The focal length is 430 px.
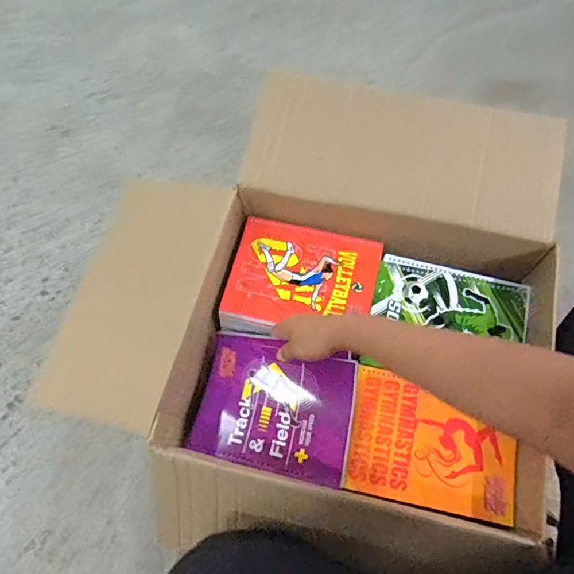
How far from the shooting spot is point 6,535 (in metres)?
0.804

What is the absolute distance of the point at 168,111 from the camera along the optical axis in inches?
46.06

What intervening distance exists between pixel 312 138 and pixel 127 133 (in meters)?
0.754

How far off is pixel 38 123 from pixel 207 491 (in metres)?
1.146

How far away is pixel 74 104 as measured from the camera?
1.227m

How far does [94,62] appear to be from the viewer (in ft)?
4.291

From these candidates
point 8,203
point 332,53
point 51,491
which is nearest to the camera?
point 51,491

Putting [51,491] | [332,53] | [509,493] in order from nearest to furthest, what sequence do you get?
[509,493] < [51,491] < [332,53]

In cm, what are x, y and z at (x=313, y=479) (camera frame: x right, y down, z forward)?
(3.1, 22.3, 48.0)

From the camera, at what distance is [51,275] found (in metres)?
1.031

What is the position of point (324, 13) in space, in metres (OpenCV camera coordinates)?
(0.116, -0.814, 1.320)

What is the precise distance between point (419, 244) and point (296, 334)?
0.739 ft

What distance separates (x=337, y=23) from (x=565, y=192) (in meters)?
0.815

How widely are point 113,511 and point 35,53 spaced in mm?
1291

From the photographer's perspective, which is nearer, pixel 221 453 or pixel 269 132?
pixel 221 453

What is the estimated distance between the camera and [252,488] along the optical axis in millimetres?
443

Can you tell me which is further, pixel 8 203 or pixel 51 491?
pixel 8 203

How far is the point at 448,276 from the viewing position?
1.868 ft

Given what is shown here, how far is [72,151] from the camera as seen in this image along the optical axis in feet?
3.831

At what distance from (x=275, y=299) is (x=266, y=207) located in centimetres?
13.1

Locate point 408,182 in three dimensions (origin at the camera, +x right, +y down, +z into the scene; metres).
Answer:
(0.163, -0.138, 0.567)

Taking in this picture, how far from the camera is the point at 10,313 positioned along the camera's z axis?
997 millimetres

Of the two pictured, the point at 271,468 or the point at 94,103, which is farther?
the point at 94,103
